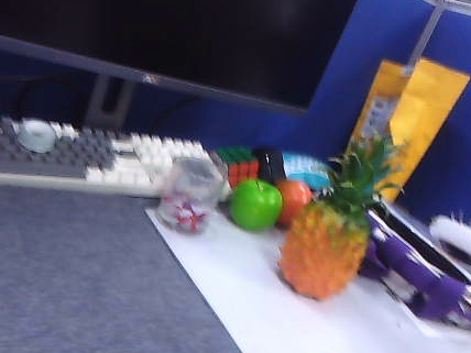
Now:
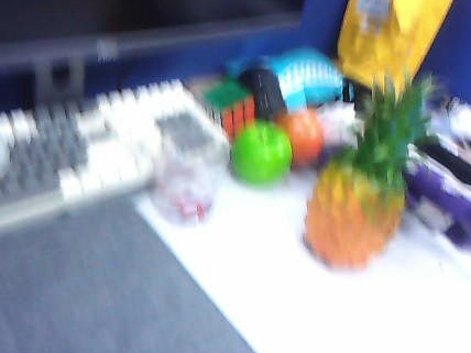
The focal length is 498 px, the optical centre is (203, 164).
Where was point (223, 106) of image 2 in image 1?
[232, 160]
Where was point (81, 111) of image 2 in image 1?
[117, 137]
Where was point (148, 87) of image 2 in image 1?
[173, 139]
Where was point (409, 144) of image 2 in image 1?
[373, 189]
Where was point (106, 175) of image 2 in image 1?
[124, 176]
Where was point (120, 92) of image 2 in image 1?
[150, 136]
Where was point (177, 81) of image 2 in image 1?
[198, 143]
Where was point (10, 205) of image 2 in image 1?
[45, 170]
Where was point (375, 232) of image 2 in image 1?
[337, 263]
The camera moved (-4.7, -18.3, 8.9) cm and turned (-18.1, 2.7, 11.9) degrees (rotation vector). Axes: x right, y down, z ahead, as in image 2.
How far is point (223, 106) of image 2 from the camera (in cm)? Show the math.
Same point in image 1: (232, 160)
Lens distortion: small
Without the rotation = (232, 160) rotated by (18.1, -2.7, -11.9) degrees = (191, -6)
Disparity in y = -6 - 106 = -112 px
Pixels from centre = -6 - 164 = -170 px
Depth = (focal length * move down - pixels from centre * move ahead) / disparity = (498 * (-18.3) - (-170) * 8.9) / (-112) = (-9113.4 - (-1513)) / (-112) = -7600.4 / (-112) = 67.9 cm
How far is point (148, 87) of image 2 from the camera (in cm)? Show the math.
Same point in image 1: (173, 139)
Lens distortion: small
Without the rotation = (173, 139) rotated by (18.1, -2.7, -11.9) degrees = (124, -16)
Disparity in y = -16 - 87 = -103 px
Pixels from centre = -16 - 164 = -180 px
Depth = (focal length * move down - pixels from centre * move ahead) / disparity = (498 * (-18.3) - (-180) * 8.9) / (-103) = (-9113.4 - (-1602)) / (-103) = -7511.4 / (-103) = 72.9 cm
